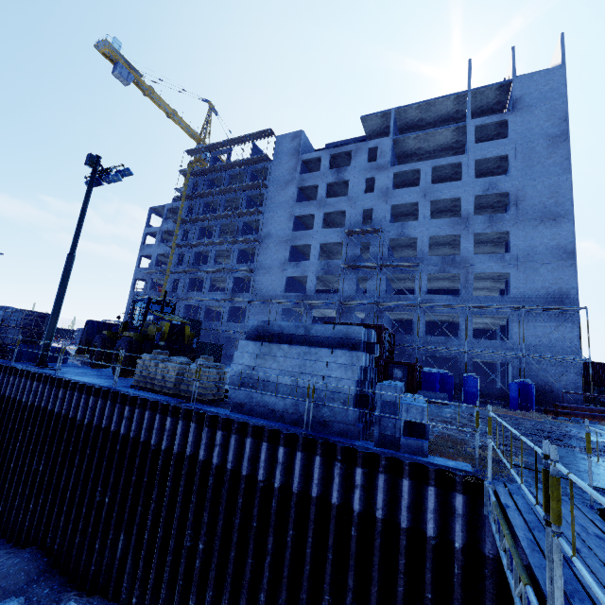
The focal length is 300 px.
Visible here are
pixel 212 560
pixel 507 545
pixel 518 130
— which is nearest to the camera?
pixel 507 545

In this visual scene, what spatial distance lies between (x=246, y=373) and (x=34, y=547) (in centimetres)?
1018

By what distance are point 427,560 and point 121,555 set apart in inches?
348

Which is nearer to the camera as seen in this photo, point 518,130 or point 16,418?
point 16,418

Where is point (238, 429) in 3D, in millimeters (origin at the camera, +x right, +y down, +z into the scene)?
(-1758, 3504, 8336)

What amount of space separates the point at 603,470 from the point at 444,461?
15.1 ft

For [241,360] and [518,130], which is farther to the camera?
[518,130]

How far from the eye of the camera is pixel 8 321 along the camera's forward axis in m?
16.9

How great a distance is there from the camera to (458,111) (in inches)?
1384

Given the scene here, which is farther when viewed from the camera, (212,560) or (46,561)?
(46,561)

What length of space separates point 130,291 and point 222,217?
794 inches

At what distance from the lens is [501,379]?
32188mm

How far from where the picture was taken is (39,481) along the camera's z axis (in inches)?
447

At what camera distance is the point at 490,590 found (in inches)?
214

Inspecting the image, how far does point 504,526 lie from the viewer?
4.14 meters

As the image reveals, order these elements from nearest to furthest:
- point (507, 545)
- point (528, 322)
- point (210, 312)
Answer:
point (507, 545) → point (528, 322) → point (210, 312)

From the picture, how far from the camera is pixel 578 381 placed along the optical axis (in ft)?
77.6

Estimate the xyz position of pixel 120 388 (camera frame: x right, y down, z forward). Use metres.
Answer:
(-6.86, 3.22, 11.40)

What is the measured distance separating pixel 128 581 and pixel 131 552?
0.75 meters

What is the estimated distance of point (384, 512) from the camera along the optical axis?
21.1ft

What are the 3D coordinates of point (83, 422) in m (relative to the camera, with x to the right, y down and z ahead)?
(-8.10, 4.43, 11.20)

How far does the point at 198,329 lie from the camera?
1452 inches

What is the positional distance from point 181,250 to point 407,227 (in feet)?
100
